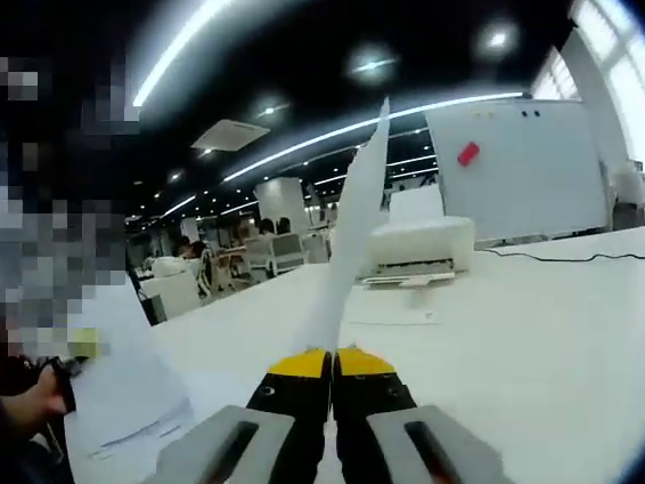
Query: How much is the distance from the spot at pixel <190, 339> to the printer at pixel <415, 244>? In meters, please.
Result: 0.65
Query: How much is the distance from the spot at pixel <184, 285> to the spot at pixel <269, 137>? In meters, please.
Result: 2.86
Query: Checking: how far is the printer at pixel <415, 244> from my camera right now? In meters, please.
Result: 0.66
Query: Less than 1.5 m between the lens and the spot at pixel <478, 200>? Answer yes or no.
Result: yes
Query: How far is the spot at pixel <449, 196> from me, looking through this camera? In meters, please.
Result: 0.87
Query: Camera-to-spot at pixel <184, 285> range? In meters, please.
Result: 1.84
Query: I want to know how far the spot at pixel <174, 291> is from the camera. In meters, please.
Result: 1.76
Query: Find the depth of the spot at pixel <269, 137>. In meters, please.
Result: 3.71
